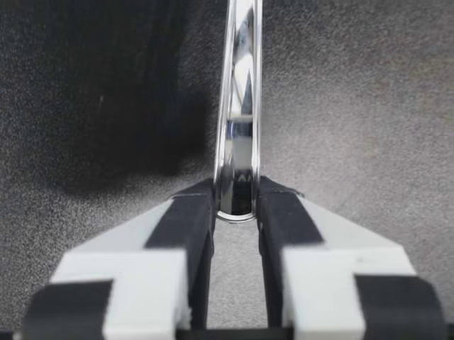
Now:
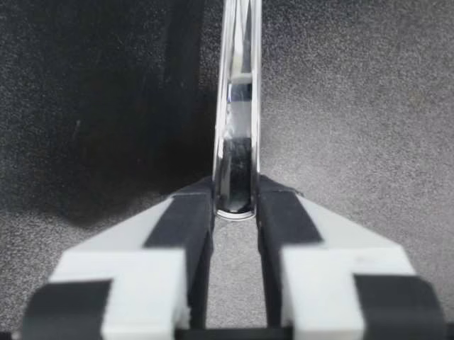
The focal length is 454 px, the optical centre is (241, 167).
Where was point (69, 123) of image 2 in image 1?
[93, 100]
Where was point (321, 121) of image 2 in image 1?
[318, 84]
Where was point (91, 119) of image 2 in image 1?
[111, 95]
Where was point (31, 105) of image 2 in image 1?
[60, 86]
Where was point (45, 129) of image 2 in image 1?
[73, 106]
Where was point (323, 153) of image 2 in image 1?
[323, 114]
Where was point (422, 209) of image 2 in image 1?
[422, 162]
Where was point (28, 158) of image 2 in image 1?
[60, 133]
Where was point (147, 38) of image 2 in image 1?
[156, 19]
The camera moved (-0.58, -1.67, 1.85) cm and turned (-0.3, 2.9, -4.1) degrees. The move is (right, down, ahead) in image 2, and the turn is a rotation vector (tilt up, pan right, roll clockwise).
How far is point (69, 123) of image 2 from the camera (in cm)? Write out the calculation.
Match in image 1: (93, 100)
Lens distortion: small
Corrected for the turn = (93, 100) rotated by (0.3, -2.9, 4.1) degrees = (72, 85)
Parallax in y = 85 - 123 = -38 px
Pixels from centre = 85 - 167 = -82 px
Depth = (focal length * move down - pixels from centre * move ahead) / parallax = (454 * (-1.67) - (-82) * 1.85) / (-38) = (-758.18 - (-151.7)) / (-38) = -606.48 / (-38) = 16.0 cm
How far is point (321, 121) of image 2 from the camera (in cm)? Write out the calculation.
Match in image 1: (318, 84)
Lens distortion: small
Corrected for the turn = (318, 84) rotated by (0.3, -2.9, 4.1) degrees = (300, 87)
Parallax in y = 87 - 121 = -34 px
Pixels from centre = 87 - 167 = -80 px
Depth = (focal length * move down - pixels from centre * move ahead) / parallax = (454 * (-1.67) - (-80) * 1.85) / (-34) = (-758.18 - (-148)) / (-34) = -610.18 / (-34) = 17.9 cm
